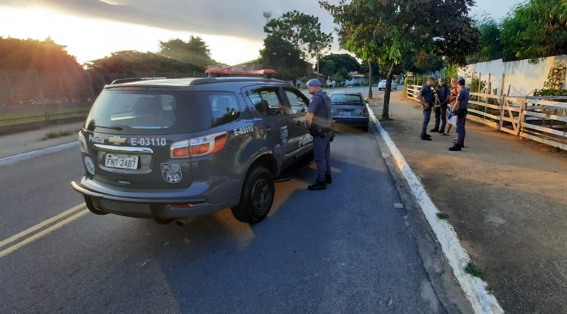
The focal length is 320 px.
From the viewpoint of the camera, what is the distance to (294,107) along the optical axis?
5.43 meters

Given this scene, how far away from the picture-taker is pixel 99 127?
338 centimetres

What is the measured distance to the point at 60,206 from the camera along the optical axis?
15.2 feet

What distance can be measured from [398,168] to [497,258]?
365 cm

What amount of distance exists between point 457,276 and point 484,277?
24 cm

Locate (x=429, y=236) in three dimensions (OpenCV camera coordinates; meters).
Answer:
(1.72, 0.93, 3.72)

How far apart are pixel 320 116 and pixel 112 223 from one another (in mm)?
3298

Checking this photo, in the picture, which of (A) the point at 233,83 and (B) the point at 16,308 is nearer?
(B) the point at 16,308

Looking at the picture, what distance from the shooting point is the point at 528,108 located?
845cm

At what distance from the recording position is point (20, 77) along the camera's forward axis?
477 inches

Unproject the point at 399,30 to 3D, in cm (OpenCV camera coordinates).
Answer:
(377, -411, 1025)

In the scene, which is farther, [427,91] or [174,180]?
[427,91]

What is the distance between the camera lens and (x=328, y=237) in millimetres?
3705

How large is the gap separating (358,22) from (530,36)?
21.9ft

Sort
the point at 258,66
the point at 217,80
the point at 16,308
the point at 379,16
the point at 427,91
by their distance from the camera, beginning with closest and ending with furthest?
1. the point at 16,308
2. the point at 217,80
3. the point at 427,91
4. the point at 379,16
5. the point at 258,66

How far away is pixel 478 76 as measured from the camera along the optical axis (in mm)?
16547

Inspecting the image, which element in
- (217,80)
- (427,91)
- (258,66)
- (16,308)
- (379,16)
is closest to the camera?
(16,308)

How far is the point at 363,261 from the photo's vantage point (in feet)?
10.6

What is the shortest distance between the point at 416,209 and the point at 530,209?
4.51ft

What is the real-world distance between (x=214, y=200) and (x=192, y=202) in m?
0.23

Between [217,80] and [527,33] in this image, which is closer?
[217,80]

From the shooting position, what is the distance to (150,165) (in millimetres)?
3080

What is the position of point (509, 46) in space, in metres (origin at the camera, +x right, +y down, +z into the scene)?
(10.92, -5.35, 15.27)
